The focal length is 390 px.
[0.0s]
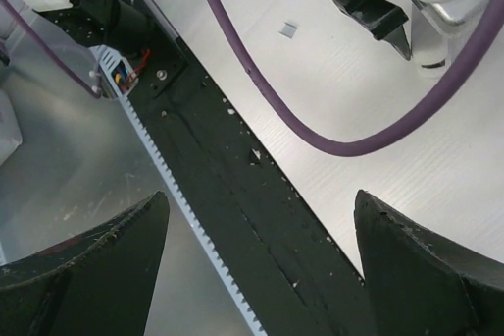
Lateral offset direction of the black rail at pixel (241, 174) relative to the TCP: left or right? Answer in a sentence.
Relative to my fingers, the black rail at pixel (241, 174) is on my left.
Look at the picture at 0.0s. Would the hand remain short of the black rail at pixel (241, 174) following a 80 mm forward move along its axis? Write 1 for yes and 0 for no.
1
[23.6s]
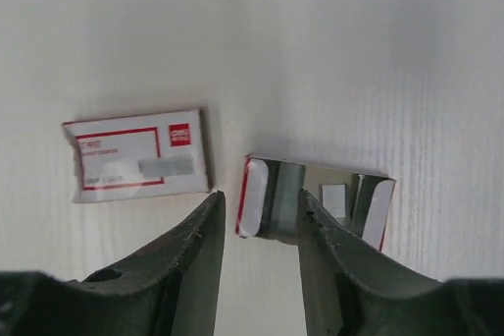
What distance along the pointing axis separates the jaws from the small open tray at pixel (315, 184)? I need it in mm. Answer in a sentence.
Ignoring sideways offset, the small open tray at pixel (315, 184) is ahead of the fingertips along the gripper's axis by 23 mm.
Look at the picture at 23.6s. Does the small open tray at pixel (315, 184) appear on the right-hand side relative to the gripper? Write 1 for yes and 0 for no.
1
